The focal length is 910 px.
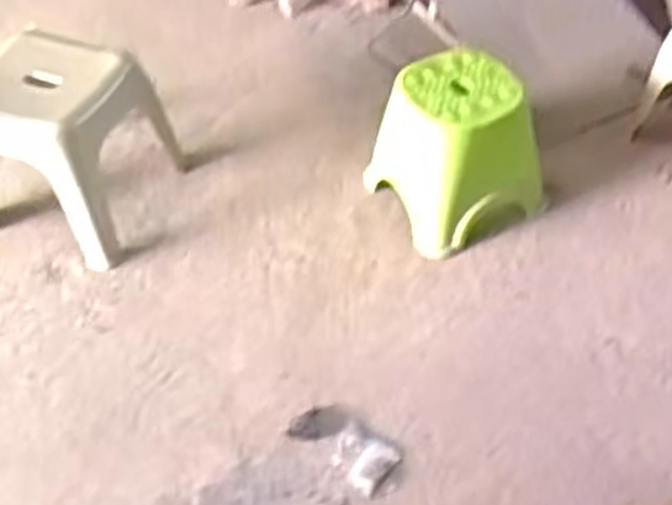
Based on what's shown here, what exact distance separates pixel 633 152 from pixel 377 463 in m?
0.979

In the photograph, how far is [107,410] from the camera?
1639mm

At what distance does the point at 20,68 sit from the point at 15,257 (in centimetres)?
36.0

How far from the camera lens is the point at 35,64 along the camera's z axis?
1745 millimetres

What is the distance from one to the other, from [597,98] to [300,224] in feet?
2.599

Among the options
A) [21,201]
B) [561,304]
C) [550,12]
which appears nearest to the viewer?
[561,304]

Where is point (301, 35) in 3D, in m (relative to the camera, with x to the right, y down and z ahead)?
(-0.083, -0.563, 2.377)

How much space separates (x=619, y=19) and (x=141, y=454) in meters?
1.636

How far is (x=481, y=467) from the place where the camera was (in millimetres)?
1493

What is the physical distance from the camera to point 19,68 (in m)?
1.733

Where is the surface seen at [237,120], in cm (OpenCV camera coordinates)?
(-20.8, -28.8, 201.9)

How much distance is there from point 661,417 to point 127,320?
991mm

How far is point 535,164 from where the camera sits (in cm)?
177.9

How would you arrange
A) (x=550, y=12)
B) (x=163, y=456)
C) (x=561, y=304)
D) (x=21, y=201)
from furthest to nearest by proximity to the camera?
(x=550, y=12) → (x=21, y=201) → (x=561, y=304) → (x=163, y=456)

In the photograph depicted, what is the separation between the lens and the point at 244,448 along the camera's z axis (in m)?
1.558

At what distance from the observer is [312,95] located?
6.831ft

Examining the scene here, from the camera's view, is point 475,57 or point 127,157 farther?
point 127,157

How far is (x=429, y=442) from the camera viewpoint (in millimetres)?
1539

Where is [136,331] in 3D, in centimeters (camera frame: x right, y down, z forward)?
(-36.3, 14.5, 174.4)

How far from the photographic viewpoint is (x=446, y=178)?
1.706 meters

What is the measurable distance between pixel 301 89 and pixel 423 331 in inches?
26.85

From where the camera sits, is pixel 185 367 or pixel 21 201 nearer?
pixel 185 367
